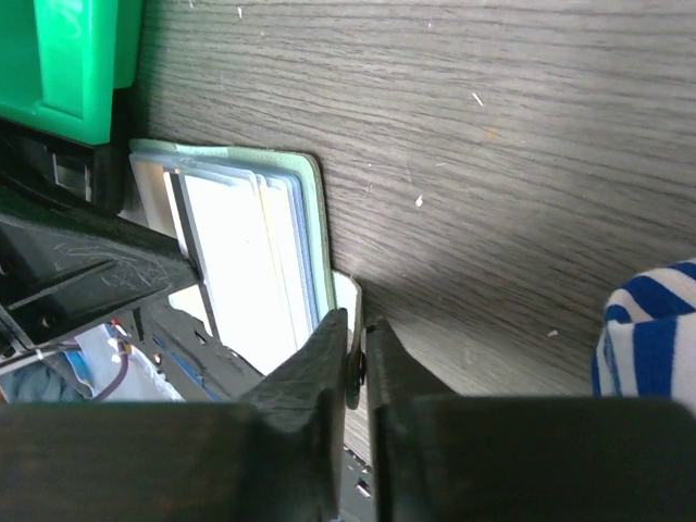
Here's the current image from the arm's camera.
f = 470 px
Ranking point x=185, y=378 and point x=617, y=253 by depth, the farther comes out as point x=185, y=378.
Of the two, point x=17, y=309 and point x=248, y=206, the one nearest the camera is point x=248, y=206.
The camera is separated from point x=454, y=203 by 12.2 cm.
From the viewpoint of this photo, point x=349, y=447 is 21.0 cm away.
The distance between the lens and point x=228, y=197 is 18.4 cm.
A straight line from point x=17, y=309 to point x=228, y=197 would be 11.2 cm long.
